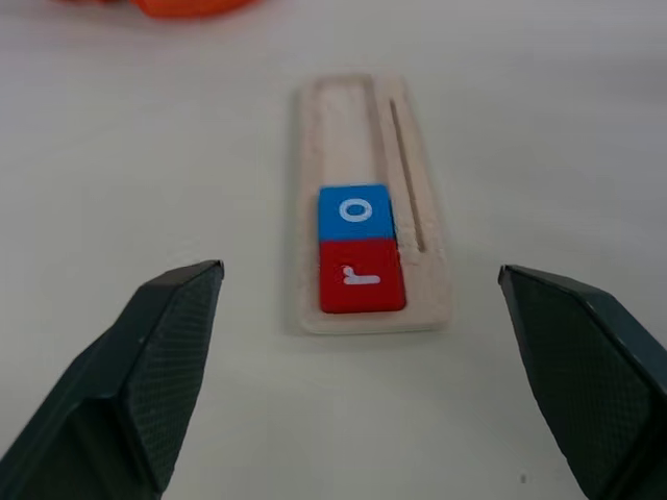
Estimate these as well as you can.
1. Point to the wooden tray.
(373,202)
